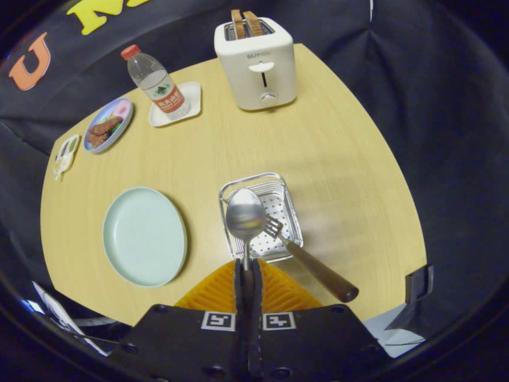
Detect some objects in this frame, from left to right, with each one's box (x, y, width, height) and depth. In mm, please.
light green plate: [103, 187, 84, 100], 292 mm
plastic water bottle: [121, 45, 69, 75], 236 mm
white square plate: [149, 82, 53, 46], 415 mm
white toaster: [214, 17, 83, 93], 235 mm
metal wire basket: [219, 172, 84, 91], 288 mm

